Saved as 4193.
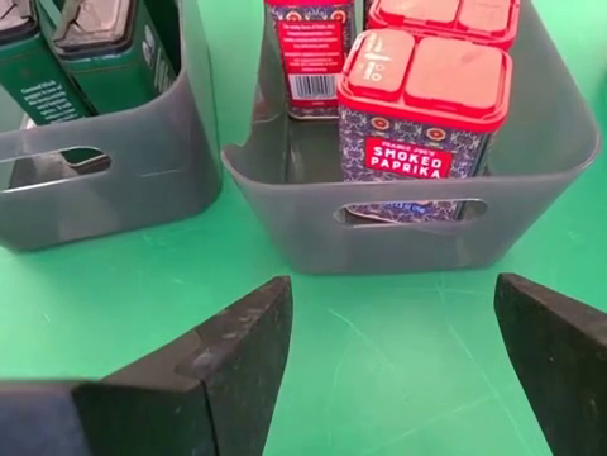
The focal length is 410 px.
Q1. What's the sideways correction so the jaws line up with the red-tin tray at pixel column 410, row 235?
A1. right: 16 millimetres

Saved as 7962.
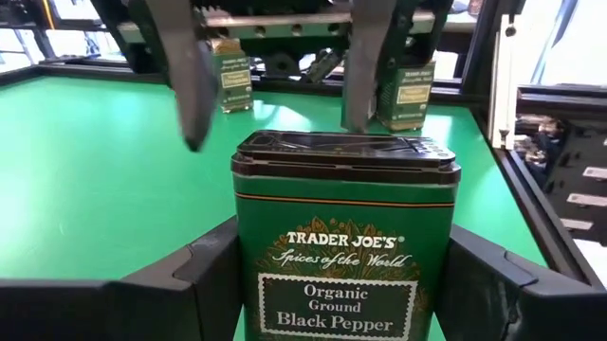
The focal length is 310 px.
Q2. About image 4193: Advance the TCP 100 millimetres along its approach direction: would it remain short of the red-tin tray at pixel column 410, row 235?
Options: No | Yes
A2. No

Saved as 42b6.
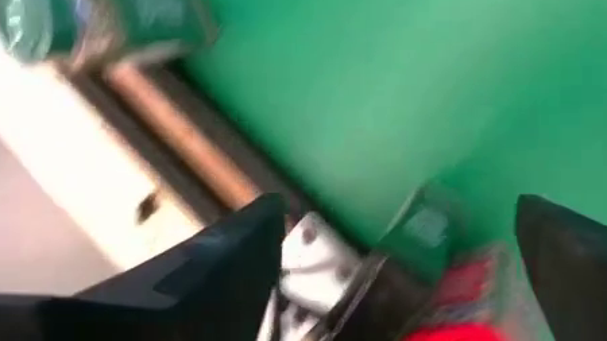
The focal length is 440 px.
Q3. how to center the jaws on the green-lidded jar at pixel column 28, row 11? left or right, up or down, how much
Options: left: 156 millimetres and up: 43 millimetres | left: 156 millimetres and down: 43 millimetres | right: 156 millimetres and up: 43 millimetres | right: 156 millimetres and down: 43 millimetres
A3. left: 156 millimetres and up: 43 millimetres

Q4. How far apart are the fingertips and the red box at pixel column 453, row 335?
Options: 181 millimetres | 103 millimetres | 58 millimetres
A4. 103 millimetres

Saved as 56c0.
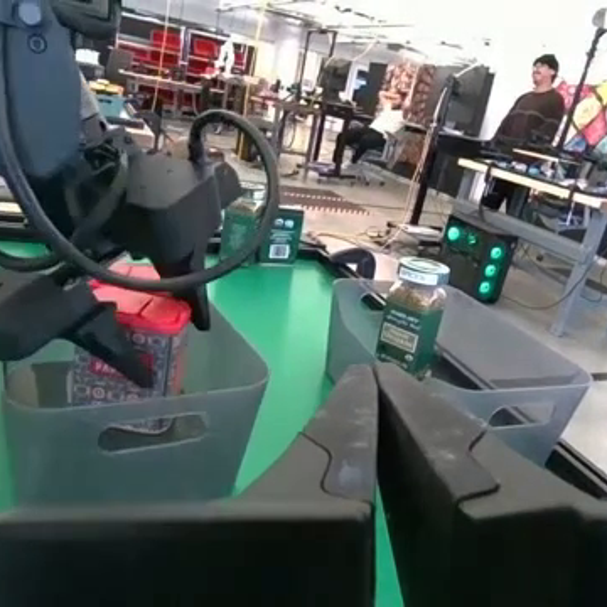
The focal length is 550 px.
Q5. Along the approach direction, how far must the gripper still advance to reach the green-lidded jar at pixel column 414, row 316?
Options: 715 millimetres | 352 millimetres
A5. 352 millimetres

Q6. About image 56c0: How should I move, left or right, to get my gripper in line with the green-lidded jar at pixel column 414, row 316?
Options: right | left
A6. right

